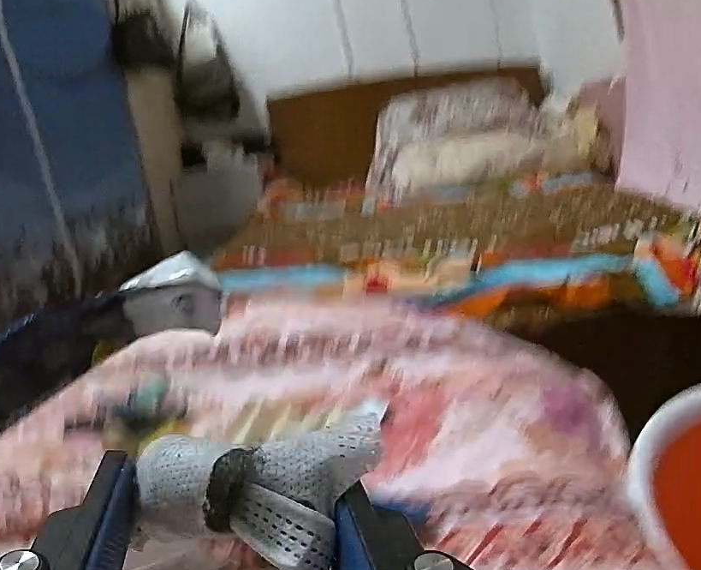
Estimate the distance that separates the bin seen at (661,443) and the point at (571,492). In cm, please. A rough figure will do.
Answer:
14 cm
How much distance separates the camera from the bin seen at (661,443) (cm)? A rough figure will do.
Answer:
27 cm
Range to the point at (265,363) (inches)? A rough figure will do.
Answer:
13 in
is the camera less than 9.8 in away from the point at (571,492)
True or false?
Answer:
true
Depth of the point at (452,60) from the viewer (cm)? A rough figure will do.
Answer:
249 cm
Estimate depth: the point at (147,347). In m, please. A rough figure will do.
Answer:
0.39 m
